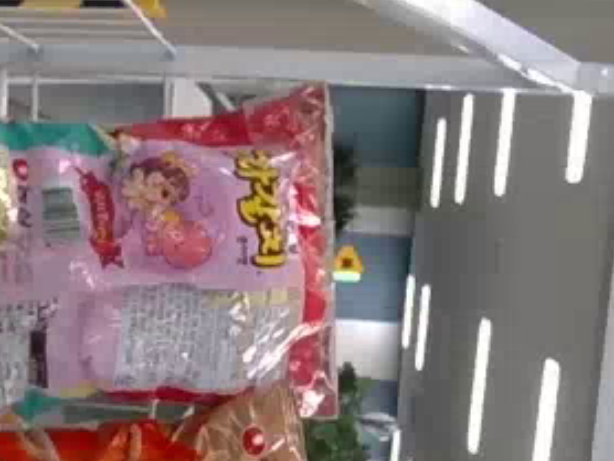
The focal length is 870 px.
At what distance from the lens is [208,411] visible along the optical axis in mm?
436

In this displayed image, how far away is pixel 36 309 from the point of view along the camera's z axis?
0.377m

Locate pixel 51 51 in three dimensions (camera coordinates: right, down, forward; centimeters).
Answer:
(-13.8, -9.6, 47.0)

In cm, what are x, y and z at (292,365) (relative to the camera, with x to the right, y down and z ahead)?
(-0.8, 7.2, 45.9)

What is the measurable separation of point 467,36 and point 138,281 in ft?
0.574

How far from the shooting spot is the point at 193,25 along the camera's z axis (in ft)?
5.301

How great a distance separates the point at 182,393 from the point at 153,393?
0.048 ft

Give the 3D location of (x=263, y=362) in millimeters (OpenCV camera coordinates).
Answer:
(-23, 69, 447)

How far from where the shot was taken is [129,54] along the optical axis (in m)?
0.469

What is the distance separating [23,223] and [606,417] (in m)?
0.322

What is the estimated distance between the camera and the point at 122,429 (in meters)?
0.433

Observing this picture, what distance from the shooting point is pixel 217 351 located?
0.427 metres

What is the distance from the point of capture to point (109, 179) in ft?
1.352

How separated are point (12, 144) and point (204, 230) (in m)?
0.098

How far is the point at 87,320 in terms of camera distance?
392 mm

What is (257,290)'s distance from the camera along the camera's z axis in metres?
0.431
